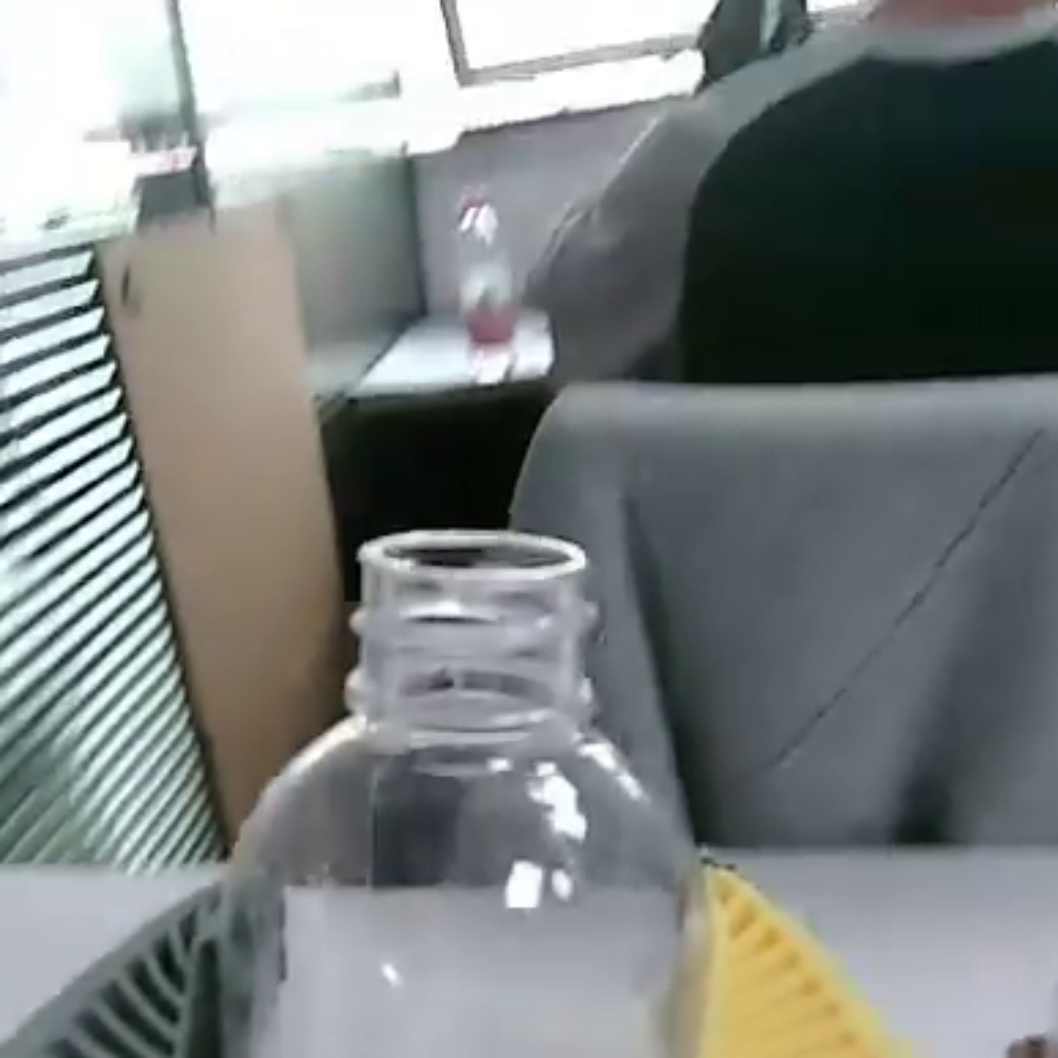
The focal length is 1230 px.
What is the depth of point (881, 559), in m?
0.52
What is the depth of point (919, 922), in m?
0.47
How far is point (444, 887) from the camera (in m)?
0.10
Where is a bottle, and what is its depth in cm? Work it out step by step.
Location: (460, 903)
Opposite edges: (225, 915), (701, 920)
Size in the image = sqrt((701 - 225)^2 + (920 - 915)^2) = 476 px
Real size: about 4.1 cm
Distance = focal length * real size / size in the image = 1230 * 4.1 / 476 = 10.6 cm
